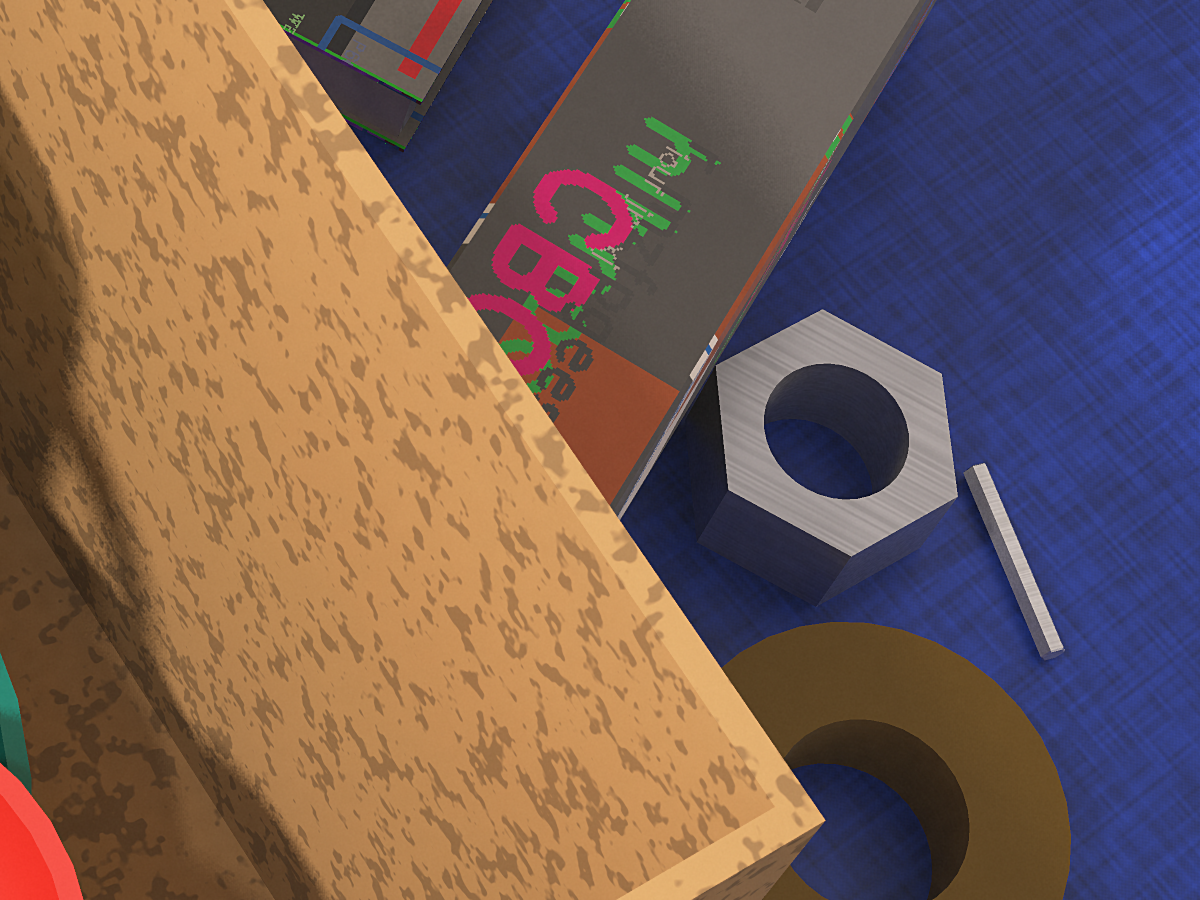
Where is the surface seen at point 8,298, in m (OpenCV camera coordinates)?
(-0.086, -0.022, 0.552)

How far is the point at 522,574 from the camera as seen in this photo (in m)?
0.441

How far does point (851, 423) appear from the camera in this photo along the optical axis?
24.73 inches

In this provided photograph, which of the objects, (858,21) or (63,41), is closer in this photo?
(63,41)

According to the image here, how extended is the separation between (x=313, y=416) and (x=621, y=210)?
87 millimetres

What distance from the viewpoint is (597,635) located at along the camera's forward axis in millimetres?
431

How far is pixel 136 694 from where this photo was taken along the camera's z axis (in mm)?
580

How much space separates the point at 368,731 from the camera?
0.506 metres

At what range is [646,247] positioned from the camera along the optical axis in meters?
0.543

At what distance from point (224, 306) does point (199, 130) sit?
0.092 feet

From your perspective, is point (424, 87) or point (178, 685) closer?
point (178, 685)

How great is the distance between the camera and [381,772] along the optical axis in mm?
508

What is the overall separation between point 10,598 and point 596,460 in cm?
10.8

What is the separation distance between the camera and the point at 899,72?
26.31 inches

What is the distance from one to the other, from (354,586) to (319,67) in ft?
0.542

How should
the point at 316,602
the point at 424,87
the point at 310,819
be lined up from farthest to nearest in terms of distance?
the point at 424,87 > the point at 310,819 > the point at 316,602

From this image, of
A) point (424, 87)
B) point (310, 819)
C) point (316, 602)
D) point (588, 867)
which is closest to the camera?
point (588, 867)

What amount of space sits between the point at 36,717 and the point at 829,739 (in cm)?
12.4

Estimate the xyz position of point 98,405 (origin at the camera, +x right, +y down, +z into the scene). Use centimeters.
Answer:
(-7.2, -0.6, 54.0)

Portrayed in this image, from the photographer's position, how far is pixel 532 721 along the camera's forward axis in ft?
1.501

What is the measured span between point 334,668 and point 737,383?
0.124 meters

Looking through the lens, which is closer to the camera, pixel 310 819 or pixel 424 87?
pixel 310 819

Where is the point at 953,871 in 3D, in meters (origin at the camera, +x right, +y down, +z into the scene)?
(0.055, 0.065, 0.587)
